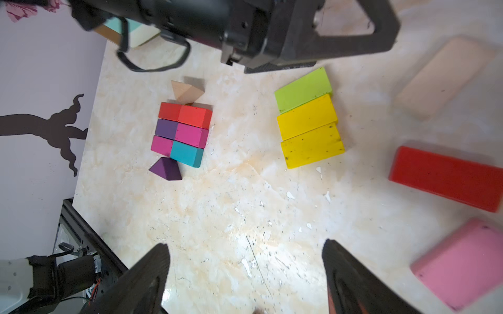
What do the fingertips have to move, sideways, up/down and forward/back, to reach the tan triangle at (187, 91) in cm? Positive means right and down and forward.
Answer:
-9.4, -4.2, 22.9
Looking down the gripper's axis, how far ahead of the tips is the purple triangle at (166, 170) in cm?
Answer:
18.1
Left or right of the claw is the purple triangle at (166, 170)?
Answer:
left
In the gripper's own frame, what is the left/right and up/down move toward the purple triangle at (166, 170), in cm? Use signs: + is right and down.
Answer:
-13.1, 6.7
